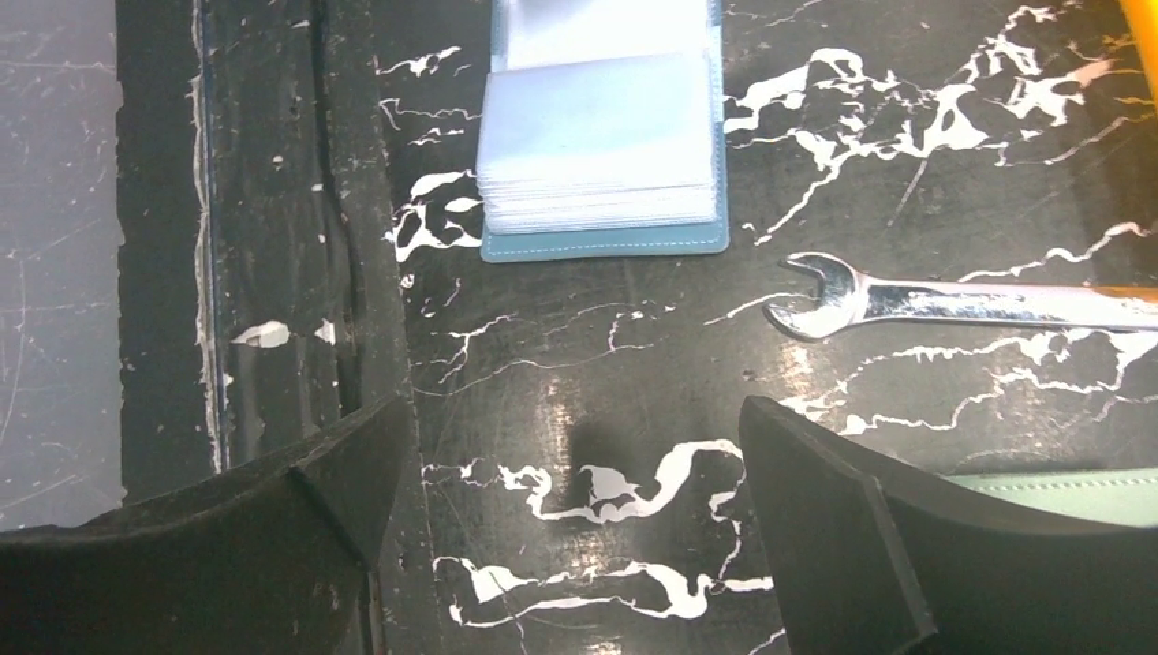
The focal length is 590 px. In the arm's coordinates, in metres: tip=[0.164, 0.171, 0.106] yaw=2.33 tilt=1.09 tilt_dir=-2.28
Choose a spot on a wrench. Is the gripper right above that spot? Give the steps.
Wrench: pixel (862, 299)
Where the gripper would land: (603, 423)
Gap right in the image ≈ 0.102 m
Gap up in the image ≈ 0.044 m
Image right, in the arm's axes = (cos(yaw), sin(yaw)) = (cos(2.33), sin(2.33)) = (-0.688, 0.725)
Image up, in the arm's axes = (-sin(yaw), cos(yaw)) = (-0.725, -0.688)
Move = gap right × image right + gap up × image up = 0.102 × (-0.688, 0.725) + 0.044 × (-0.725, -0.688) = (-0.102, 0.044) m
New position = tip + move = (0.164, 0.171) + (-0.102, 0.044) = (0.062, 0.215) m
Distance to move = √((-0.102)² + 0.044²) = 0.111 m
Lined up (within 0.02 m)? 0.111 ≥ 0.02, so no
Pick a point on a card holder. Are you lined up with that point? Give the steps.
Card holder: pixel (632, 130)
Where the gripper would land: (603, 423)
Gap right in the image ≈ 0.018 m
Gap up in the image ≈ 0.114 m
Image right, in the arm's axes = (cos(yaw), sin(yaw)) = (cos(2.33), sin(2.33)) = (-0.688, 0.725)
Image up, in the arm's axes = (-sin(yaw), cos(yaw)) = (-0.725, -0.688)
Move = gap right × image right + gap up × image up = 0.018 × (-0.688, 0.725) + 0.114 × (-0.725, -0.688) = (-0.095, -0.065) m
New position = tip + move = (0.164, 0.171) + (-0.095, -0.065) = (0.069, 0.106) m
Distance to move = √((-0.095)² + (-0.065)²) = 0.115 m
Lined up (within 0.02 m)? 0.115 ≥ 0.02, so no
